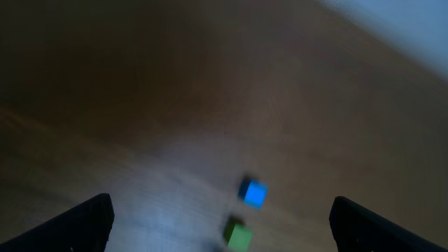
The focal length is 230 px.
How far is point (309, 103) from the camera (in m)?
0.376
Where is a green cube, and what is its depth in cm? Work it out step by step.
Location: (236, 234)
Edge pixels: (224, 231), (250, 240)
Apparent span = √((250 - 224)² + (240 - 231)²) = 28 px
Actual span ≈ 3.5 cm
Distance = focal length · actual span / apparent span = 230 · 3.5 / 28 = 28.8 cm
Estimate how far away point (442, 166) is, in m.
0.444
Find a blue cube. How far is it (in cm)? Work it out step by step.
Location: (253, 190)
Edge pixels: (241, 188), (264, 197)
Apparent span = √((264 - 241)² + (197 - 188)²) = 25 px
Actual span ≈ 3.3 cm
Distance = focal length · actual span / apparent span = 230 · 3.3 / 25 = 30.4 cm
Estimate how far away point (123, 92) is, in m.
0.299
